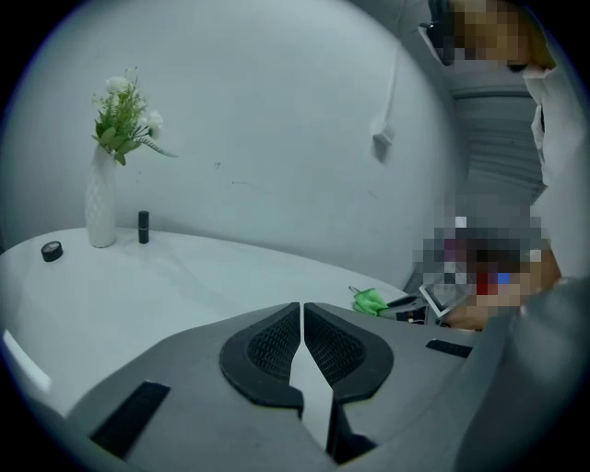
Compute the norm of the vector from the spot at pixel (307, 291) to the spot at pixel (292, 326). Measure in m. approx. 0.229 m
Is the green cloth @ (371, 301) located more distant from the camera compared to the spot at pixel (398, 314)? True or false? true
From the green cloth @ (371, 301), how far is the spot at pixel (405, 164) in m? approx. 0.705 m
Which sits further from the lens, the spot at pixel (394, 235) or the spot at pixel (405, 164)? the spot at pixel (394, 235)
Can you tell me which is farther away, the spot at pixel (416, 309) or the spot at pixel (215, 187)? the spot at pixel (215, 187)
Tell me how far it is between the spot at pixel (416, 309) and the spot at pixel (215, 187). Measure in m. approx. 0.554 m
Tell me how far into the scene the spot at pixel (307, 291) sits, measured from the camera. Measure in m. approx. 0.310 m
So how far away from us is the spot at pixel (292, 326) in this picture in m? approx. 0.091 m
